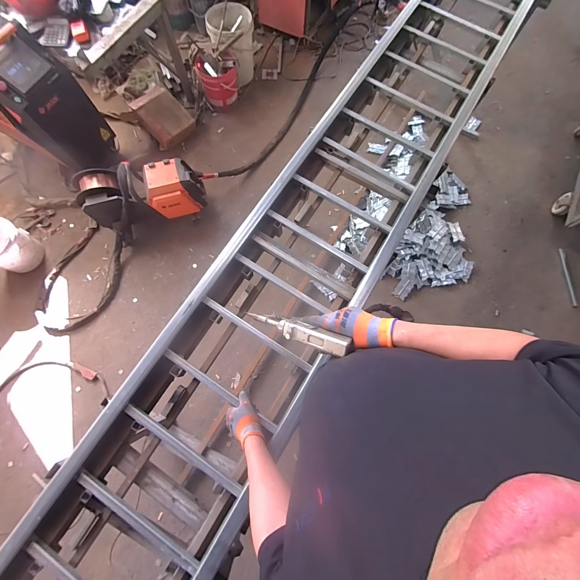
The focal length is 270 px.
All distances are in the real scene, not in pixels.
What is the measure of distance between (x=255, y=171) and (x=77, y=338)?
63.59 inches

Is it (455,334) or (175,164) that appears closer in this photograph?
(455,334)

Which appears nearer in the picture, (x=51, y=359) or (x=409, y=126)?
(x=51, y=359)

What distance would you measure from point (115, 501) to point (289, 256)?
797 millimetres

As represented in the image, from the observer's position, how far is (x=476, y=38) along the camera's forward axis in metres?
1.199

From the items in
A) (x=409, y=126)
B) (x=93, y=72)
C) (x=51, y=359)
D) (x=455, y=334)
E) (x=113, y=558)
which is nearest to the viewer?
(x=455, y=334)

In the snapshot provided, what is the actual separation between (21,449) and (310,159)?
2.146 metres

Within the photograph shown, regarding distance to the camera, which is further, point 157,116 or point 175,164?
point 157,116

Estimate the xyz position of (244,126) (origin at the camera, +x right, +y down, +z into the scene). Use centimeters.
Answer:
(-35.3, -127.3, 209.7)

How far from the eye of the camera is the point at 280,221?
0.898 metres

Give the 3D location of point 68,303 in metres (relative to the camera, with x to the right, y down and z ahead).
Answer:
(-1.429, 0.084, 1.738)

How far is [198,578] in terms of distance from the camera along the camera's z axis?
0.639m

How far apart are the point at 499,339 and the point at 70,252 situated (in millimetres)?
2326

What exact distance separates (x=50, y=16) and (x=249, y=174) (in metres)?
1.250

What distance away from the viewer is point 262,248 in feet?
2.918

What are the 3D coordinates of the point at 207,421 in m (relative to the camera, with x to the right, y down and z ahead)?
(-0.469, 0.745, 1.561)

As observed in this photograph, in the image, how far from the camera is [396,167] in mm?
1999

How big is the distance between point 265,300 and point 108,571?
157.9 cm

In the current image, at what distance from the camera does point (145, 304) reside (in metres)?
1.743

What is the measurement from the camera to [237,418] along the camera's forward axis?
713 millimetres

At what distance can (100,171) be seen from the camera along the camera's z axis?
1.530 metres

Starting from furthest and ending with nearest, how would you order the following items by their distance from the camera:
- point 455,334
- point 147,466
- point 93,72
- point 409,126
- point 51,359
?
point 409,126 > point 51,359 > point 93,72 > point 147,466 > point 455,334

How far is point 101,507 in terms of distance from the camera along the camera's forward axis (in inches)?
27.54
